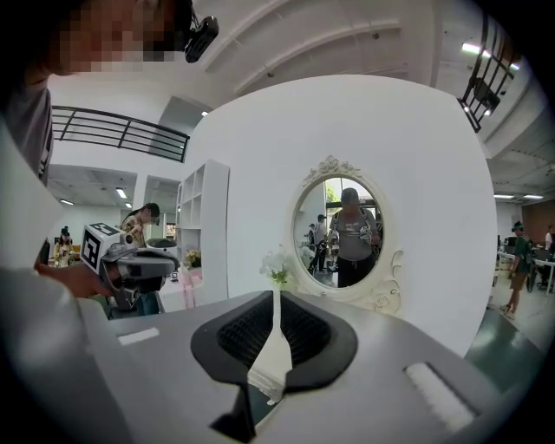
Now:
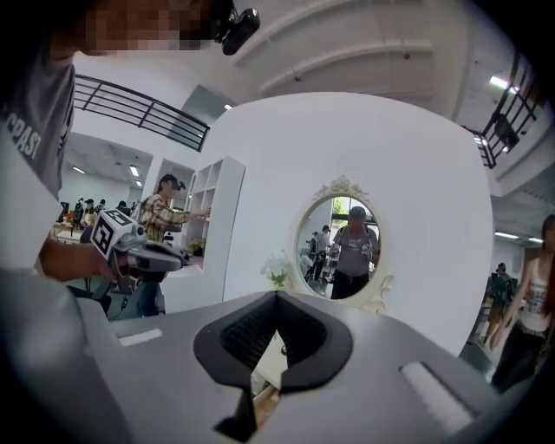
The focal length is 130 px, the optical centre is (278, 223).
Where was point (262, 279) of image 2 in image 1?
[263, 279]
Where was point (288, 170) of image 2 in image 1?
[272, 162]
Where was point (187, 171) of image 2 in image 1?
[173, 183]
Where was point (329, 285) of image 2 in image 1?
[335, 274]
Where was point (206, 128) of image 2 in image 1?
[186, 138]
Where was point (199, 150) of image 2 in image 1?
[182, 161]
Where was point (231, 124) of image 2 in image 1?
[212, 127]
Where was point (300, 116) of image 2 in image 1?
[277, 106]
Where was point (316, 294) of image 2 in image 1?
[322, 285]
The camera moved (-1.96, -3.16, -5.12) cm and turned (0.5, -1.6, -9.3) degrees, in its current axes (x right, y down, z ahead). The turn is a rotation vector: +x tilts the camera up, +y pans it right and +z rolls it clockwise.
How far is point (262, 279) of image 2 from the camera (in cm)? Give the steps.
Same point in image 1: (263, 279)
Lens distortion: small
Corrected for the turn = (263, 279) rotated by (-0.5, 1.6, 9.3) degrees = (258, 277)
Shift in x = 258 - 262 = -4 px, too small to triangulate
Depth: about 95.4 cm
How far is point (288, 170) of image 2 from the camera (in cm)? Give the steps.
Same point in image 1: (272, 162)
Lens distortion: small
Corrected for the turn = (272, 162) rotated by (-0.5, 1.6, 9.3) degrees = (285, 163)
Shift in y = 163 - 170 = -7 px, too small to triangulate
Depth: about 93.6 cm
